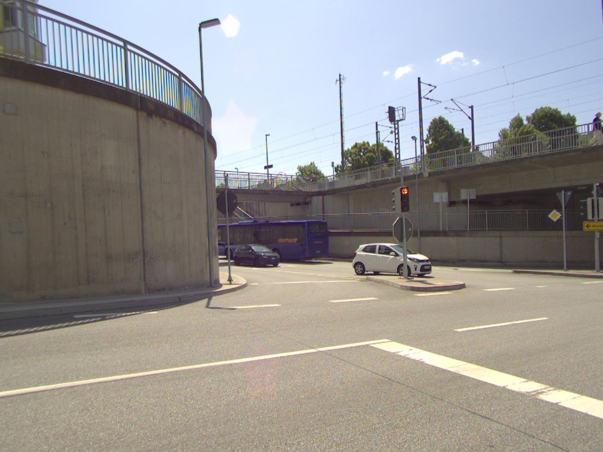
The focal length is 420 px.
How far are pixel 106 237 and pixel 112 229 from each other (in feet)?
0.80

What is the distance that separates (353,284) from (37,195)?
9463mm

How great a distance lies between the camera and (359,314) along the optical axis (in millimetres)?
8287

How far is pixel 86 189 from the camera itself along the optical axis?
30.4ft

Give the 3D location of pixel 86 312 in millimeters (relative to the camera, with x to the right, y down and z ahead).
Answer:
(-3925, 1505, 7392)

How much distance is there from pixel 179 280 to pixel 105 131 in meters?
4.54

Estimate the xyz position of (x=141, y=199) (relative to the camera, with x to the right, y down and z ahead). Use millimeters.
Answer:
(-4127, -654, 10663)

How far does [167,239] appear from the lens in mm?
11634

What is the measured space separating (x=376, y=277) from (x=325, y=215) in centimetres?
2223

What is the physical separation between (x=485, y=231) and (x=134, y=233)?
24.5 meters

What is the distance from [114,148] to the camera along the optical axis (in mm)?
9936

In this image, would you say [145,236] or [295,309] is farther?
[145,236]

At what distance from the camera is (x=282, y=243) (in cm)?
3210

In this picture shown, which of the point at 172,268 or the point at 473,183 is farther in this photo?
the point at 473,183

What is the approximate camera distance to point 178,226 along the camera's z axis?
1223 cm

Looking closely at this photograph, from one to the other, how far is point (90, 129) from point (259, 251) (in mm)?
18618

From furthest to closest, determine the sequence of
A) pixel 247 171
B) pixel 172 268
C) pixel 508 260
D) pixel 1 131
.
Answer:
pixel 247 171
pixel 508 260
pixel 172 268
pixel 1 131

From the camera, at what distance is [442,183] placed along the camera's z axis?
32.3m

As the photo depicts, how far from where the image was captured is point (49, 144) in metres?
8.63

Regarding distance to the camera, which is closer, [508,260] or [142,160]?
[142,160]

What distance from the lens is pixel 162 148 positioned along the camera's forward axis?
457 inches

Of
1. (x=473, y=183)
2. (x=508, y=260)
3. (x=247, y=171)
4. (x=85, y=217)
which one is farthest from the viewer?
(x=247, y=171)

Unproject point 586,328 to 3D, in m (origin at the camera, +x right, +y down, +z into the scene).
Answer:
(4.81, 1.69, 7.63)
